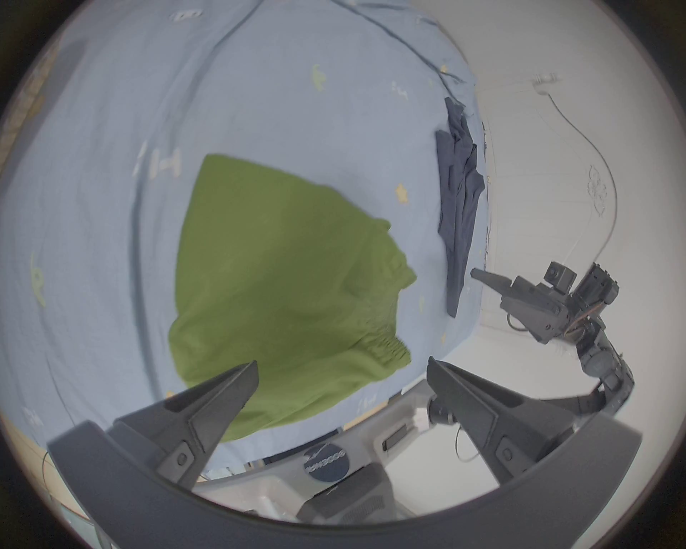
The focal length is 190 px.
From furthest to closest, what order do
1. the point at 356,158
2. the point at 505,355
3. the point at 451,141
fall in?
the point at 505,355
the point at 451,141
the point at 356,158

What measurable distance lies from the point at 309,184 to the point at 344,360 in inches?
7.34

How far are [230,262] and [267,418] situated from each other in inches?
5.97

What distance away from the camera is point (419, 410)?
0.382 meters

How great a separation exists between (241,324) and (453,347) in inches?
28.05

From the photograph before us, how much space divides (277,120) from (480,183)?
2.368 feet

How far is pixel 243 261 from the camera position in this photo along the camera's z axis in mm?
157

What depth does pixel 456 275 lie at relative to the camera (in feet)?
1.453

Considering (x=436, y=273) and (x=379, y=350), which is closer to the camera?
(x=379, y=350)

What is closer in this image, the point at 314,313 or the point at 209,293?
the point at 209,293

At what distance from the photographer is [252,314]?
165 mm

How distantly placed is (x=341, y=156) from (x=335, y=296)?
0.588 ft

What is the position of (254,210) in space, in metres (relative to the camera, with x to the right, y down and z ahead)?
(-0.082, -0.060, 0.157)

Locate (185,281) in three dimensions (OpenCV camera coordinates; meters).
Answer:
(-0.137, 0.006, 0.131)

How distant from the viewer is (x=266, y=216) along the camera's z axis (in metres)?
0.164

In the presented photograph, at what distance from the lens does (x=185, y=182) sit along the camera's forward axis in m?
0.123

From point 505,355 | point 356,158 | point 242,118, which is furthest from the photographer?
point 505,355

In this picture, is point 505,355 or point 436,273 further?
point 505,355

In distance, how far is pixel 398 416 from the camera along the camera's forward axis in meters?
0.358

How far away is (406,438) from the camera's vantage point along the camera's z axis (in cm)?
34.6

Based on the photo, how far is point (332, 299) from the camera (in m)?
0.203

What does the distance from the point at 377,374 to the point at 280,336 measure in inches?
4.58

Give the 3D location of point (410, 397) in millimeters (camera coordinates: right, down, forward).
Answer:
(171, 312, 400)
